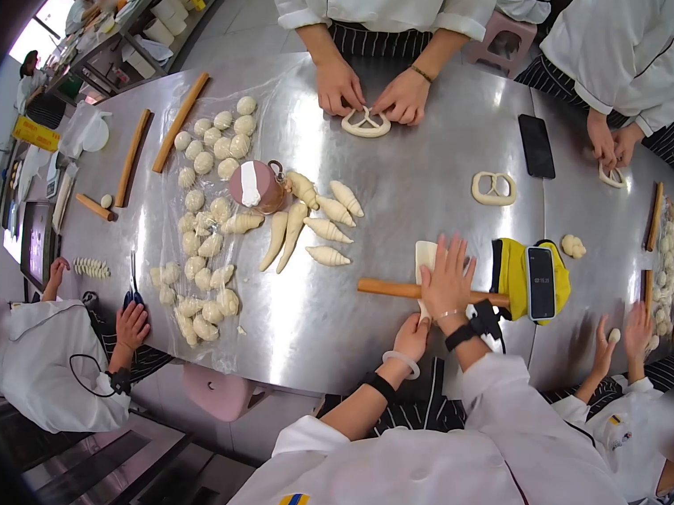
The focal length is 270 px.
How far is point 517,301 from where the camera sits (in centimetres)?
44.8

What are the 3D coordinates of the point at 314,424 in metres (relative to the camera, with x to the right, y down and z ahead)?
(-0.036, 0.219, 0.300)

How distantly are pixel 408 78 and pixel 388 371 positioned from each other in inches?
21.22

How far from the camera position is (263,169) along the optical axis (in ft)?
1.437

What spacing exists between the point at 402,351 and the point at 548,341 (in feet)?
1.226

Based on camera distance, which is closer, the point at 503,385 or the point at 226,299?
the point at 503,385

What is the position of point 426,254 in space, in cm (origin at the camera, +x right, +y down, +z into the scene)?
(16.8, 0.3, 49.8)

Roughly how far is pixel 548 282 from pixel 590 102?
45.1cm

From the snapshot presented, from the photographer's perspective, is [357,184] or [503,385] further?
[357,184]

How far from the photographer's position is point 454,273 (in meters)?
0.453

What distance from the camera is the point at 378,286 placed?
48.4 centimetres

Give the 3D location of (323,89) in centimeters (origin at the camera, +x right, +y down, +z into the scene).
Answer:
(-3.6, -32.5, 47.8)

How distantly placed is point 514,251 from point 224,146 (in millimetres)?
651

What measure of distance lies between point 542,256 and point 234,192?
2.021ft

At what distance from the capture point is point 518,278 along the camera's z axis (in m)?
0.460

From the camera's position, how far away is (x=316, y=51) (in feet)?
1.449

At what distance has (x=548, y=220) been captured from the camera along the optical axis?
48.0cm

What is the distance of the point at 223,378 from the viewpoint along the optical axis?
0.833m

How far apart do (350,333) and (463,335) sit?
0.693ft

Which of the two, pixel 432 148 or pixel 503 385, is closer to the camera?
pixel 503 385

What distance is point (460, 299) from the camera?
440mm
